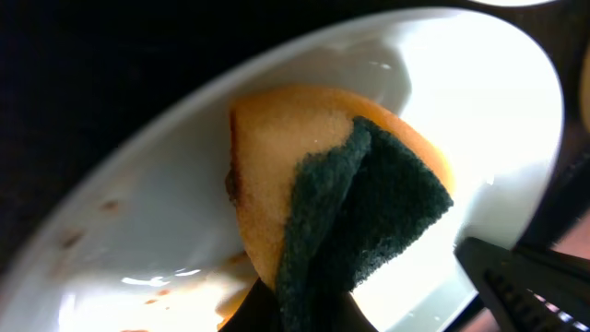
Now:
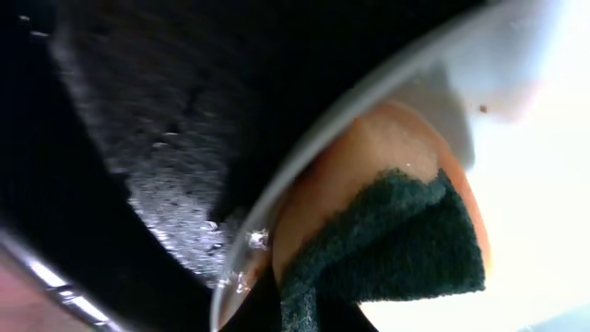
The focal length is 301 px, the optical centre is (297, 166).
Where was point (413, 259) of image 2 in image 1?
moved
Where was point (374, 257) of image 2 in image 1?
moved
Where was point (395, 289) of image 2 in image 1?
moved
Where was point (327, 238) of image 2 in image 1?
moved
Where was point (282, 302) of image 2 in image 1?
on the gripper
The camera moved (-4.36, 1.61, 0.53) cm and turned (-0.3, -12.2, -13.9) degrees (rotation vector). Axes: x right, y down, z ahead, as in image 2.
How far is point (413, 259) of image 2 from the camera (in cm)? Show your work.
Match in image 1: it moved, so can't triangulate
Depth by eye: about 7.6 cm
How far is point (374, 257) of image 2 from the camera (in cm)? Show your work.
Match in image 1: it moved, so can't triangulate
Depth by eye: about 7.6 cm
